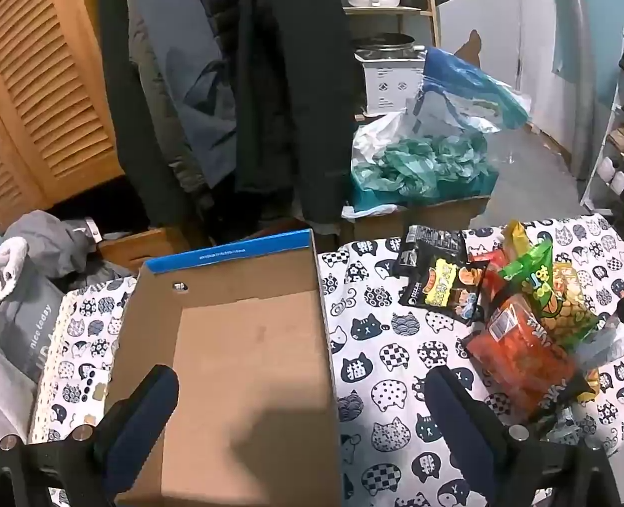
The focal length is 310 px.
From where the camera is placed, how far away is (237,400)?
33.5cm

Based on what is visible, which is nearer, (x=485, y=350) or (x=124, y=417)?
(x=124, y=417)

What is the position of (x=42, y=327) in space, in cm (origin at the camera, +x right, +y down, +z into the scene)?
(-53.5, 13.3, 42.0)

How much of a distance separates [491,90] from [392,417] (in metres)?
0.553

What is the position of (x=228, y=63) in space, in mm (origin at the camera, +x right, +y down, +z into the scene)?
(-168, -403, 539)

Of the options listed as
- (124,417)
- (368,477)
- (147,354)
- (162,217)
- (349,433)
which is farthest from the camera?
(162,217)

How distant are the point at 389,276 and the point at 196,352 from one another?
29.2 cm

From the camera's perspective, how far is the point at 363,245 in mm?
457

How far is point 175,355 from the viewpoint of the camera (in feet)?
1.277

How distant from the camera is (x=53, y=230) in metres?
0.621

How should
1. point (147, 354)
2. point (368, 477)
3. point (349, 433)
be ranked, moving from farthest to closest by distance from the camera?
point (147, 354) > point (349, 433) > point (368, 477)

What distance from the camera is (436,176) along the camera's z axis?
0.565 m

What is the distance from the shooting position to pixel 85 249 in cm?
73.0

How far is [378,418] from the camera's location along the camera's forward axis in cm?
28.8

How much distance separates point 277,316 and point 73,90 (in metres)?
0.697

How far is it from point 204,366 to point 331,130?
1.411 ft

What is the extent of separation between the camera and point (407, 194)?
554 millimetres

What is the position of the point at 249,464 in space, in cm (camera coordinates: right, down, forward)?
(-6.8, 23.4, 27.7)

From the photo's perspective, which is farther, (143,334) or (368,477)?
(143,334)

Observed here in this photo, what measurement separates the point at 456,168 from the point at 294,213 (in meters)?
0.472

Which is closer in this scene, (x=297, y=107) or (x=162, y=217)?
(x=297, y=107)

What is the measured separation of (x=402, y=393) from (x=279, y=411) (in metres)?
0.143

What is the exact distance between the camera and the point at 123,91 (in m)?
0.481
